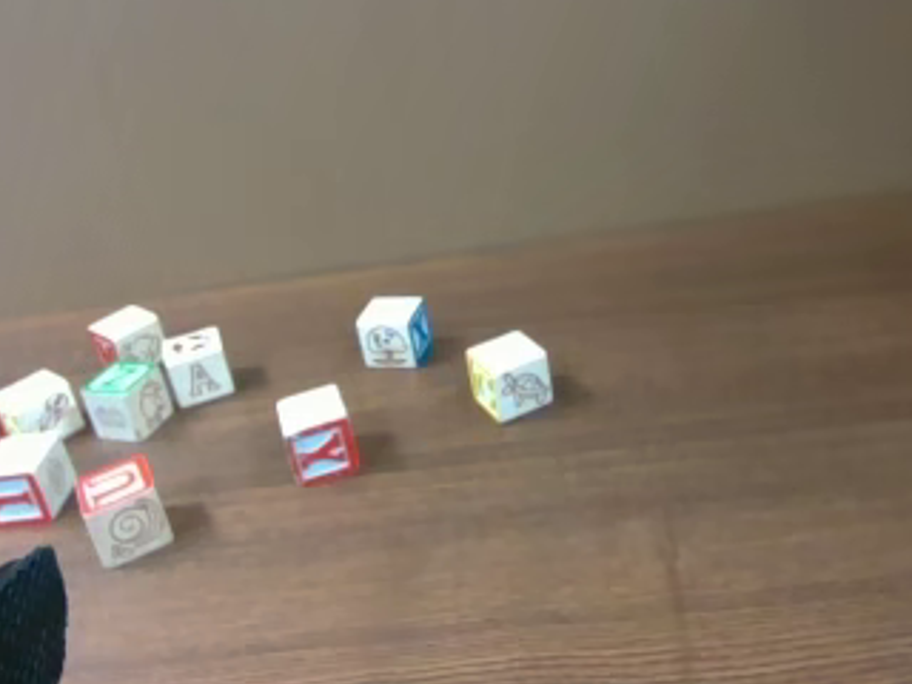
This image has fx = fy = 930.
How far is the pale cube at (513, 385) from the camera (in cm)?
45.9
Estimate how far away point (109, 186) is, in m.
0.617
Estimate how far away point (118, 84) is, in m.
0.587
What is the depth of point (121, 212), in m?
0.625
